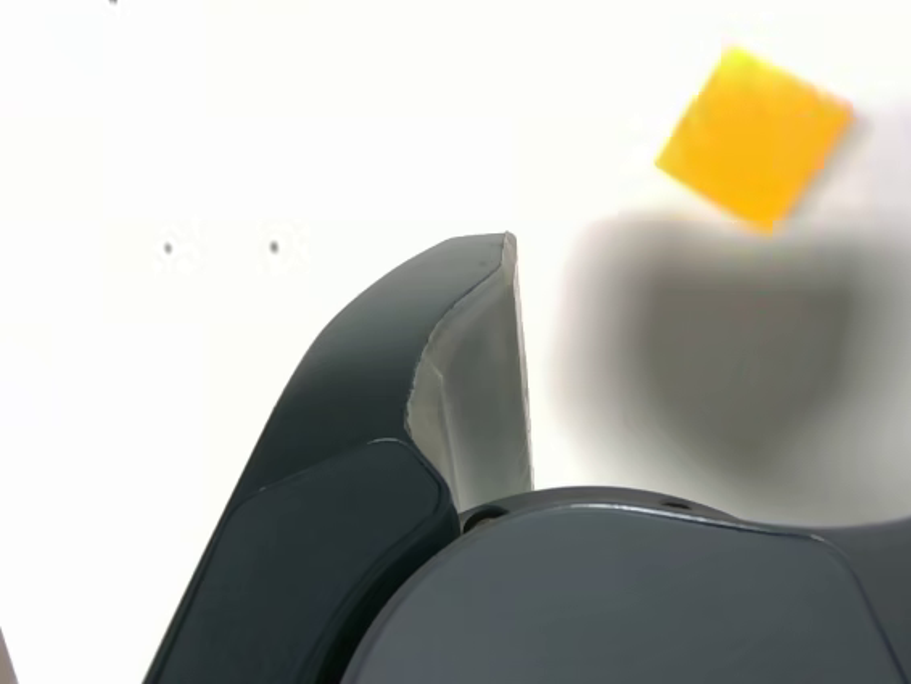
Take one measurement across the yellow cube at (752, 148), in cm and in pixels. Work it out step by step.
Real span ~ 4.0 cm
Opposite edges: (716, 205), (799, 77)
Span in pixels = sqrt((799 - 716)**2 + (205 - 77)**2) = 153 px
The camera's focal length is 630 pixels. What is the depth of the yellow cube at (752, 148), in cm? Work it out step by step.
Depth = focal length * real span / span in pixels = 630 * 4.0 / 153 = 16.5 cm
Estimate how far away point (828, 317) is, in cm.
22.3
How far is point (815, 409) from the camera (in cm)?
23.4
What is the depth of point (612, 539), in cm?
5.8
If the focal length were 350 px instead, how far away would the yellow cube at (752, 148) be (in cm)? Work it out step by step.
Depth = focal length * real span / span in pixels = 350 * 4.0 / 153 = 9.2 cm
